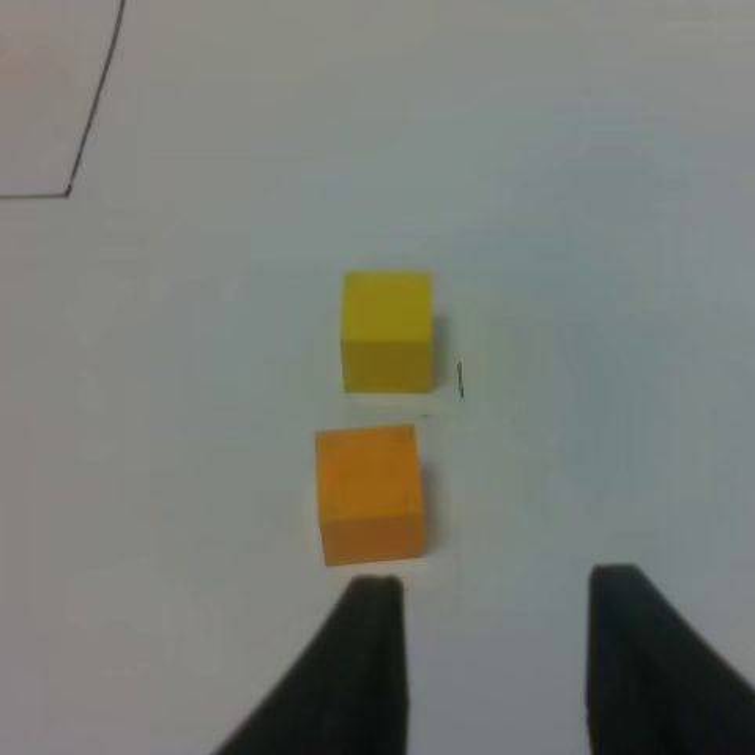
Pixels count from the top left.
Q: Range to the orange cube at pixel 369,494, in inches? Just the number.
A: 14.1
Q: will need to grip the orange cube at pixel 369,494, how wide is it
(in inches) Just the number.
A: 1.6
